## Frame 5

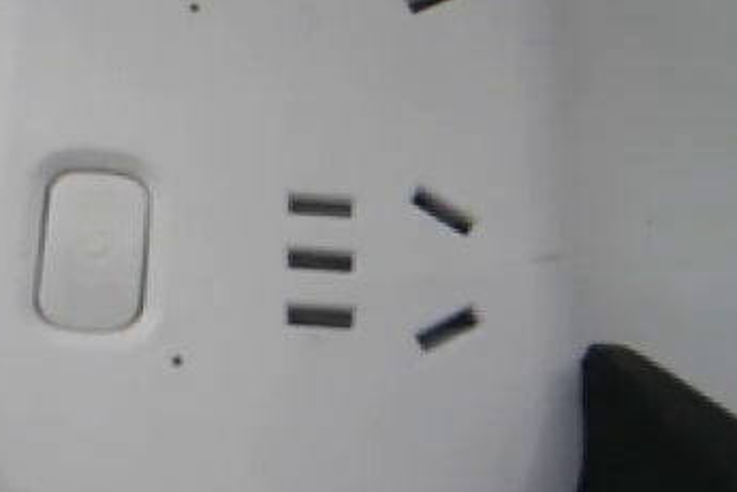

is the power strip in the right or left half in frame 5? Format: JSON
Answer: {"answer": "left"}
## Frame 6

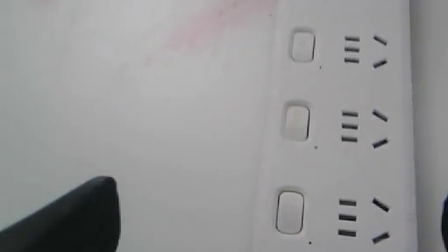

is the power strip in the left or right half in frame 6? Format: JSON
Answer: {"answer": "right"}
